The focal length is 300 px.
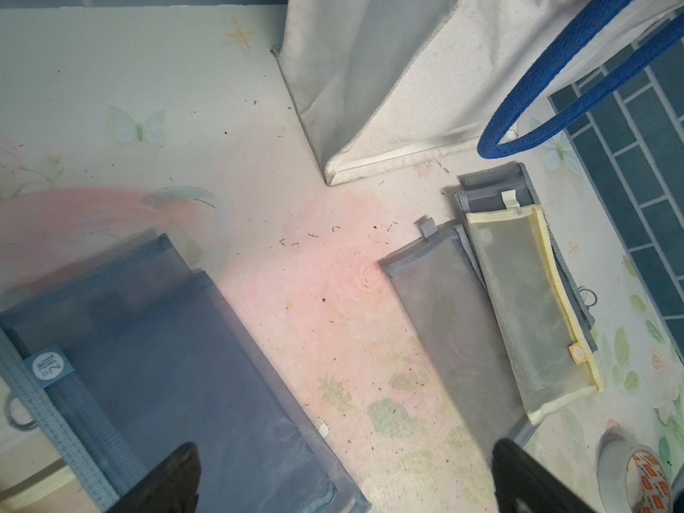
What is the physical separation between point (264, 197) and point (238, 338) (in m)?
0.125

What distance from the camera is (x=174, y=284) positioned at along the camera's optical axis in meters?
0.232

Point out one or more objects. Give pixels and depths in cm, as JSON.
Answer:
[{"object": "bag", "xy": [367, 75], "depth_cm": 24.9}]

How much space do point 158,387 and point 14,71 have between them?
261mm

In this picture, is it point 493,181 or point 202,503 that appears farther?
point 493,181

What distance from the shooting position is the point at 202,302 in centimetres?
23.7

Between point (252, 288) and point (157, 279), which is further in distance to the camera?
point (252, 288)

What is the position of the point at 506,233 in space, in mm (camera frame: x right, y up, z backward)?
(197, 24, -354)

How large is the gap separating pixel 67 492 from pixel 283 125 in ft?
1.052

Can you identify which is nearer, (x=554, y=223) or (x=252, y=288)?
(x=252, y=288)

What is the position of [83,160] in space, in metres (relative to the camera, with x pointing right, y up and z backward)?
(-0.206, 0.071, -0.245)

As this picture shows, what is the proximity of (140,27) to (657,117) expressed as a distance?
700mm

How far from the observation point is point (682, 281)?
49.5cm

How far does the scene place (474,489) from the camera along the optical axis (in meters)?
0.278

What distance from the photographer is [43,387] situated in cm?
18.1

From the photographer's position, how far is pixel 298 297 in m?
0.272

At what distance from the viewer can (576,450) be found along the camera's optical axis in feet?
1.101

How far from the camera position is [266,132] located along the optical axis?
1.007 ft
